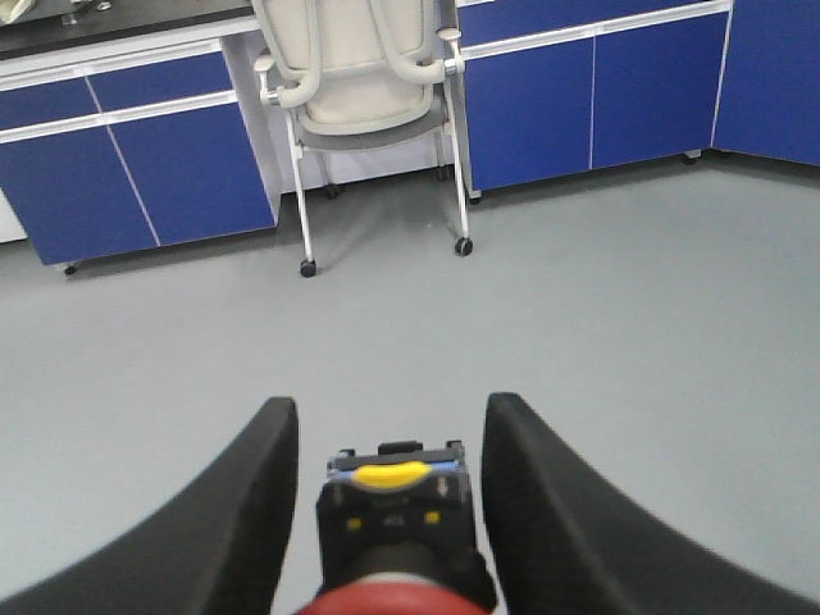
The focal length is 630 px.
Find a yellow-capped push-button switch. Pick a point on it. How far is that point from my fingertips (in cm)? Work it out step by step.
Where the fingertips would meet: at (398, 438), depth ≈ 12.0 cm
Yellow-capped push-button switch: at (400, 474), depth ≈ 10.6 cm
Ahead = object depth - fingertip depth = 10.6 - 12.0 = -1.4 cm
Right of the fingertips ≈ 0.0 cm
Down from the fingertips ≈ 0.3 cm
Total distance = sqrt(ahead^2 + right^2 + down^2) = sqrt((-1.4)^2 + 0.0^2 + 0.3^2) = 1.4 cm
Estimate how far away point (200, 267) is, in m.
2.12
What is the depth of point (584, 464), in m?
0.09
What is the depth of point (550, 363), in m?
1.51
